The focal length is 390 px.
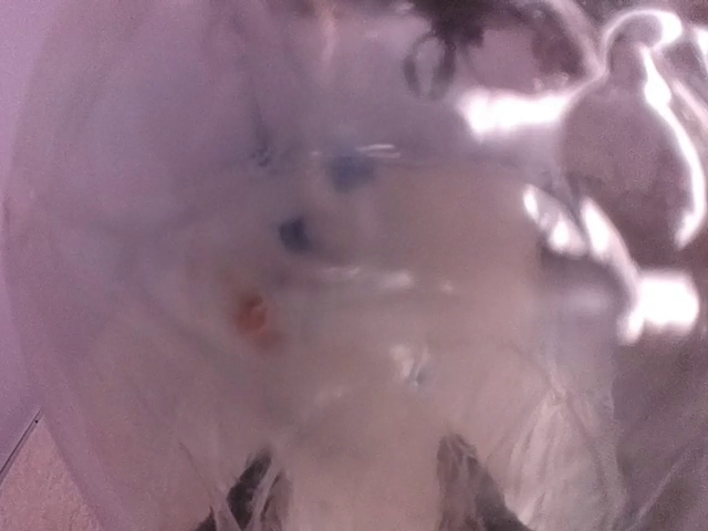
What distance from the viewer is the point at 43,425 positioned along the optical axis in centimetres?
47.5

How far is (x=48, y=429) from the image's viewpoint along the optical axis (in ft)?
1.540

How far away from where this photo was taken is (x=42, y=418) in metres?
0.485
